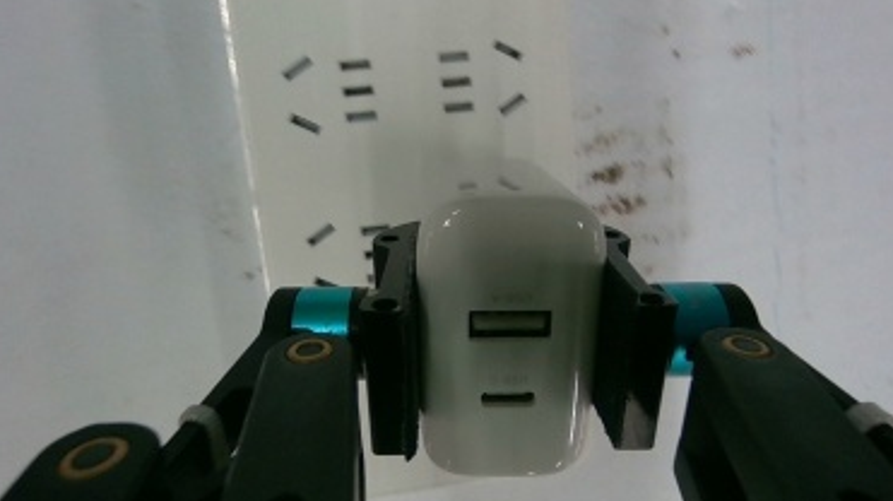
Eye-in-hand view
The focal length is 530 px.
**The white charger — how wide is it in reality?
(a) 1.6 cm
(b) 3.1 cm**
(b)

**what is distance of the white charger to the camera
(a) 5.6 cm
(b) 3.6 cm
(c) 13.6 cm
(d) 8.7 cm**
(d)

